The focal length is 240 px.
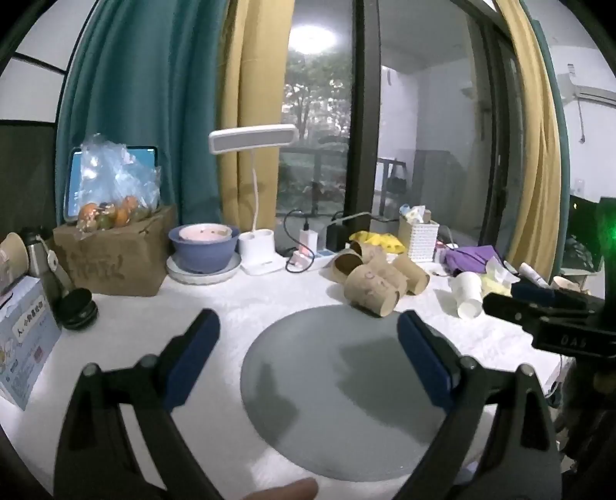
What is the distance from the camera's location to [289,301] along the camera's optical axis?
429 mm

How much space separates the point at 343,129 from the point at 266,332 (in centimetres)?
63.8

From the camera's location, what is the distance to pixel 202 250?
0.43 metres

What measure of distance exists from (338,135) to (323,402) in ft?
2.31

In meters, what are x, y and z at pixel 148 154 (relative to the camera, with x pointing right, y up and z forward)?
(-0.385, 0.231, 0.445)

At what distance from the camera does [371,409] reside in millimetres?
210

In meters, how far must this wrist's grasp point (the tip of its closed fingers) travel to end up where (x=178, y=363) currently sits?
0.08

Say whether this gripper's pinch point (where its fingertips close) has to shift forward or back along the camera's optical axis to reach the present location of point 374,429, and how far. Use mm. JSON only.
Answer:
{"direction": "forward", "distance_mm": 53}

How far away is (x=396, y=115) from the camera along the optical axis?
0.67 meters

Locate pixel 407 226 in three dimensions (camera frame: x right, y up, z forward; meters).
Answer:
(0.289, 0.064, 0.628)

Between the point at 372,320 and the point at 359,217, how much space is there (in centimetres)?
40.6

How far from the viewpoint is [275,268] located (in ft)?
1.79

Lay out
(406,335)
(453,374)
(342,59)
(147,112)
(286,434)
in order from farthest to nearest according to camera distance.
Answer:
(342,59) > (147,112) > (286,434) > (406,335) > (453,374)

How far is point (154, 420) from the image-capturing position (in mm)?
42

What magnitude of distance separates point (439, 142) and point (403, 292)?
70.9 centimetres

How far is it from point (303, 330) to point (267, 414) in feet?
0.51

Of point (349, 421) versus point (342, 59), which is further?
point (342, 59)

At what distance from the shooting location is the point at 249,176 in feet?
1.69

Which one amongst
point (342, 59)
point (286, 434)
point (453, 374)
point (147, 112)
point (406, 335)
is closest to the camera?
point (453, 374)

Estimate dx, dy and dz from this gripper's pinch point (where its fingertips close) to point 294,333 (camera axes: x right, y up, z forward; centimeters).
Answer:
(-1.8, -9.2, 20.7)

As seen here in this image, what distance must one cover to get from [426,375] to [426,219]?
2.109ft

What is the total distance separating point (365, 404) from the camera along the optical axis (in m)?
0.22

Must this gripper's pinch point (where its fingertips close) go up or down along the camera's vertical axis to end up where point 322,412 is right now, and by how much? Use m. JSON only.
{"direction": "down", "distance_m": 0.140}

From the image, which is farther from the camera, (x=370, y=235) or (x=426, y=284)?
(x=370, y=235)

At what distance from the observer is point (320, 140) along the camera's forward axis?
0.67 meters

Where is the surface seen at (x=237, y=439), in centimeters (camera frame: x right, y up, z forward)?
(-6.7, -18.6, 16.7)
